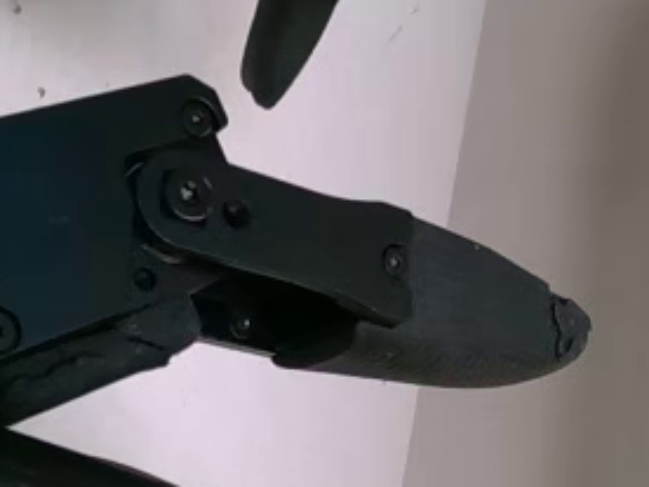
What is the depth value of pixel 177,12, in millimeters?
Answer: around 356 mm
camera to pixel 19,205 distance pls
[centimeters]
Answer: around 8.1 cm
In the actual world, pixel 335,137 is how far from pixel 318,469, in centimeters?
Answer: around 19.2 cm
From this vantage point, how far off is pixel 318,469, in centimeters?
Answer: around 53.9 cm
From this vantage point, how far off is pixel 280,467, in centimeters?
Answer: around 48.7 cm
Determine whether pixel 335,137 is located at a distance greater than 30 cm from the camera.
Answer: yes
